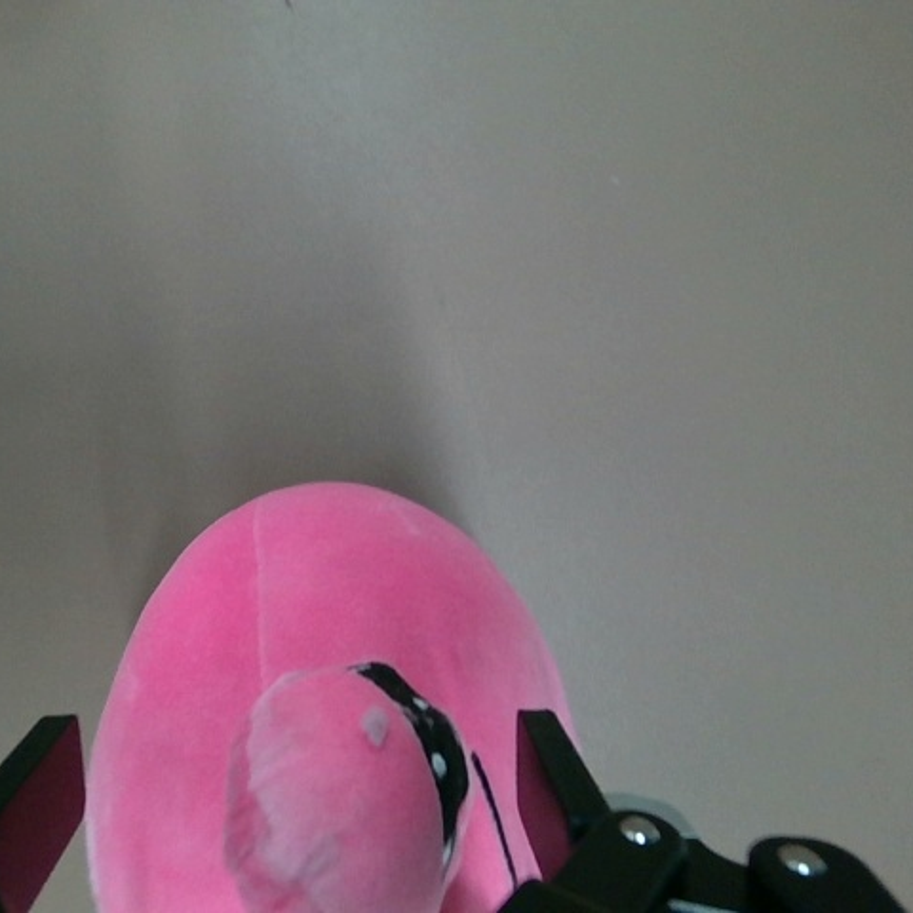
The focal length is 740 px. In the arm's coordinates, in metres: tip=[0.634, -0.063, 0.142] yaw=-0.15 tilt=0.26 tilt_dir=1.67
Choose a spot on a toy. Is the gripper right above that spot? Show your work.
Toy: at (265, 780)
Where the gripper would land: (308, 713)
Error right in the picture ≈ -0.010 m
Error up in the picture ≈ -0.014 m
Picture right, in the arm's axes = (cos(yaw), sin(yaw)) = (cos(-0.15), sin(-0.15)) = (0.989, -0.149)
Picture up, in the arm's axes = (-sin(yaw), cos(yaw)) = (0.149, 0.989)
Move = error right * picture right + error up * picture up = -0.010 * (0.989, -0.149) + (-0.014) * (0.149, 0.989) = (-0.012, -0.012) m
New position = tip + move = (0.634, -0.063) + (-0.012, -0.012) = (0.622, -0.075) m
Length of the move = sqrt((-0.012)^2 + (-0.012)^2) = 0.017 m
Lined up (within 0.02 m)? 0.017 < 0.02, so yes
